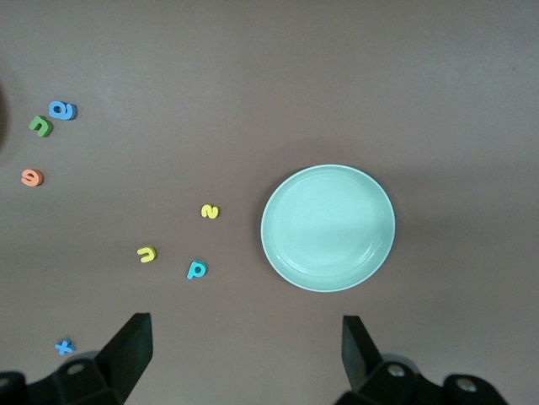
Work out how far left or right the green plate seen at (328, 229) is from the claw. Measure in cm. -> 10.1 to the right
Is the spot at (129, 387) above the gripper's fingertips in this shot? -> no
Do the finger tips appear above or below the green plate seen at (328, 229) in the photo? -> below
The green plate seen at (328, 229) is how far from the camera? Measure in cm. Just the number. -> 50.3
